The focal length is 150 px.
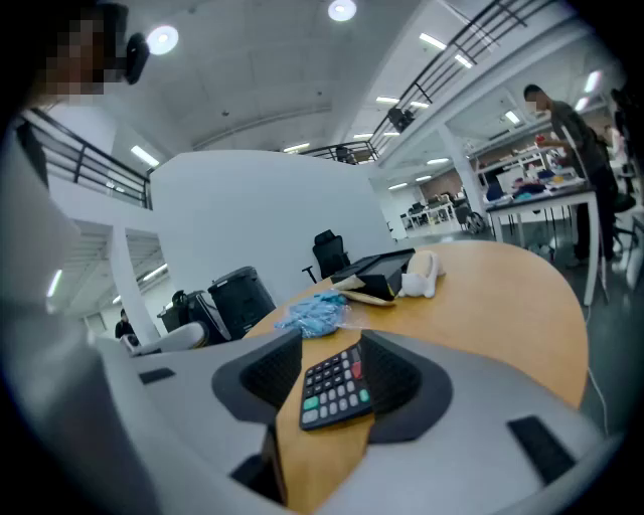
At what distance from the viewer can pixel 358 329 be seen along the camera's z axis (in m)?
0.317

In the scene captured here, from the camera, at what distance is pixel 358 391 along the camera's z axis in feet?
0.496
